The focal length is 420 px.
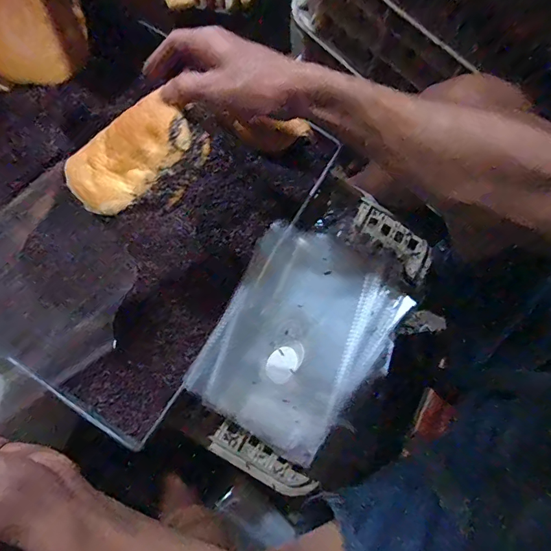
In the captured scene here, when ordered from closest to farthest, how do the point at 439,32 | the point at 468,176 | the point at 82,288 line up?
1. the point at 468,176
2. the point at 439,32
3. the point at 82,288

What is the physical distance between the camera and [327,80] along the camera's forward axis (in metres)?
0.326

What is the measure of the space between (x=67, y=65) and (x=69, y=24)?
0.048m

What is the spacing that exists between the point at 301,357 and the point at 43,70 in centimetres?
47.8

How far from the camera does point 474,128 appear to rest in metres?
0.299

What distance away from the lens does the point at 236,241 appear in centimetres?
54.0

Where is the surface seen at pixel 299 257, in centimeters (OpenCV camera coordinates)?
(2.9, -2.1, 50.6)

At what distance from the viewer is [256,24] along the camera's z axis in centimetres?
87.5

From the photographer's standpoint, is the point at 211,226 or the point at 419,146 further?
the point at 211,226

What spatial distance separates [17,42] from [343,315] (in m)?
0.507

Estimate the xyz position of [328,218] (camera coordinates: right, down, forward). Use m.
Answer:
(0.069, -0.075, 0.553)

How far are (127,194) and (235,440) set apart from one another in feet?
1.077

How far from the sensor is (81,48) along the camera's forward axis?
0.550 metres

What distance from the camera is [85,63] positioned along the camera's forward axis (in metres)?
0.557

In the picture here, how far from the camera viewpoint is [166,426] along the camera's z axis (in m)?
0.535

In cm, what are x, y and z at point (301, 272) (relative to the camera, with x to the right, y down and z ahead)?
(3.1, -0.3, 50.3)

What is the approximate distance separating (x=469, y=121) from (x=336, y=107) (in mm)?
98

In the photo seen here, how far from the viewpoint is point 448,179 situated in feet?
1.056

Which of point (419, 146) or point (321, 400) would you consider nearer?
point (419, 146)

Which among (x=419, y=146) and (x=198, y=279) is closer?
(x=419, y=146)

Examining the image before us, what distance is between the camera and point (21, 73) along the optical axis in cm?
51.5

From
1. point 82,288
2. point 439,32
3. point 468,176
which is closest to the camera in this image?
point 468,176

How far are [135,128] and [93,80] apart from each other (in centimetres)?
26.8
